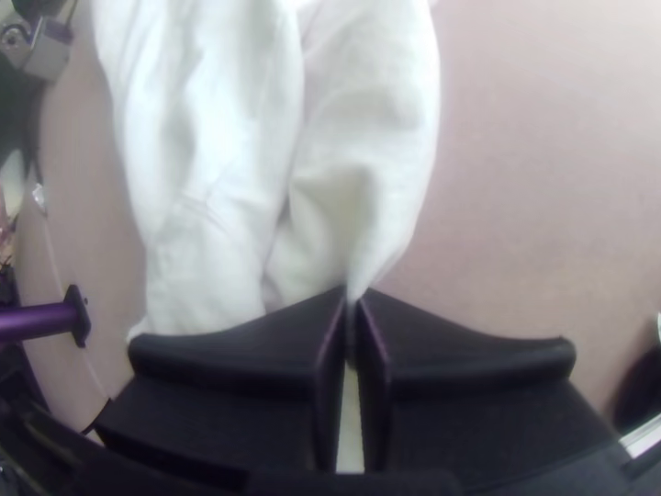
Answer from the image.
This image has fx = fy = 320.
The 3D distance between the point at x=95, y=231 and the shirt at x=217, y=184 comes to 6.4 inches.
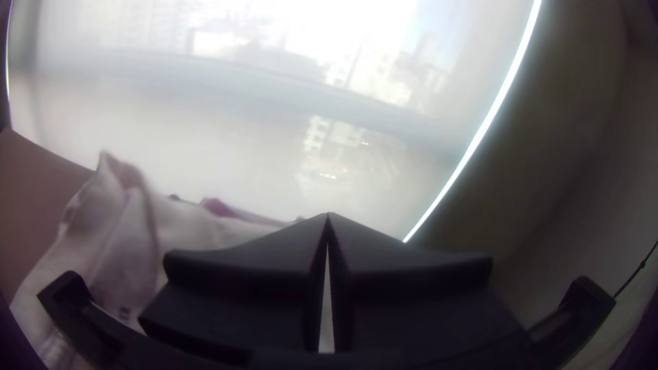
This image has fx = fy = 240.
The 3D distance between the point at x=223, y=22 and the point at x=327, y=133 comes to 12.6 inches.
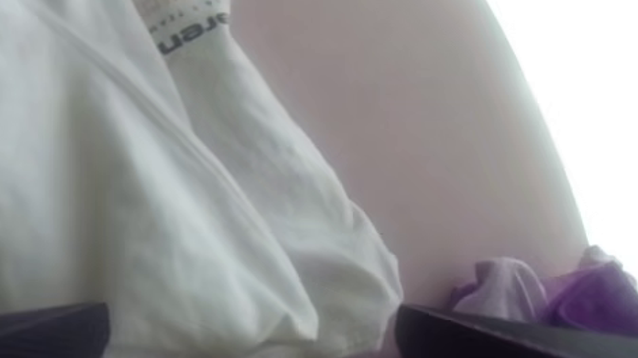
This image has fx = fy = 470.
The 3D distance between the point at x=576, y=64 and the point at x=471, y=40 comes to 9.0 inches.
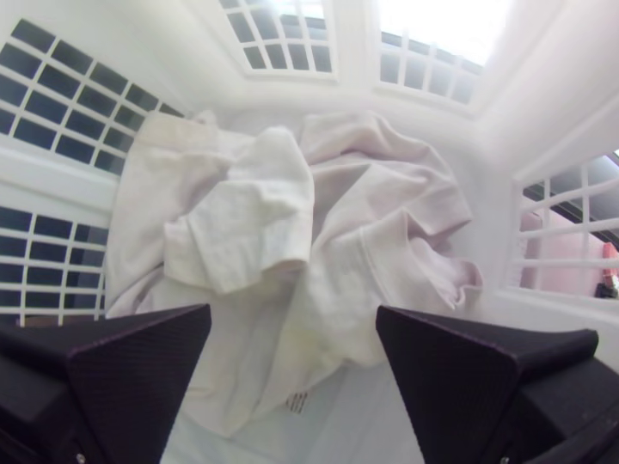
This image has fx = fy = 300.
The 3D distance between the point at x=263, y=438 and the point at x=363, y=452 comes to 3.3 inches.
